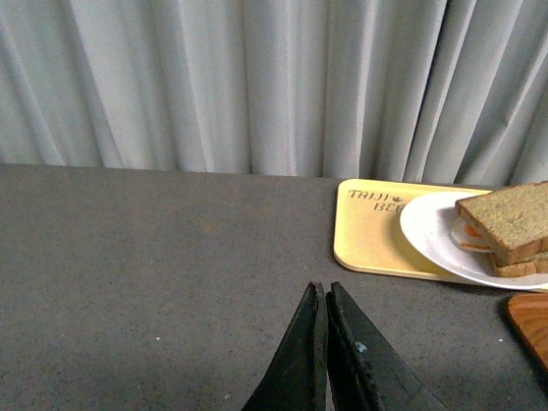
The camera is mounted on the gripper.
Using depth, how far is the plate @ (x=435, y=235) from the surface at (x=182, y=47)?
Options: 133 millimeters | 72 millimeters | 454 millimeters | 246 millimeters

454 millimeters

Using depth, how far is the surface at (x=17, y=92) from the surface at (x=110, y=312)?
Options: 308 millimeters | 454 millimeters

454 millimeters

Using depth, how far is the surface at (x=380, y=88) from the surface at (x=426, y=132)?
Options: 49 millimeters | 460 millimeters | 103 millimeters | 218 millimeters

103 millimeters

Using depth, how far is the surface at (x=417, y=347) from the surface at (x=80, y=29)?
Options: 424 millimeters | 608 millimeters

608 millimeters

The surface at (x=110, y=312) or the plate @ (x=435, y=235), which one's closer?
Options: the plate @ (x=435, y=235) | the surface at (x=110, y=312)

the surface at (x=110, y=312)

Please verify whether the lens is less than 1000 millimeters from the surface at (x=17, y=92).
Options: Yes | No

Yes

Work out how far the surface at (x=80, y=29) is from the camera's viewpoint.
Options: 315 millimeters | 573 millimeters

573 millimeters

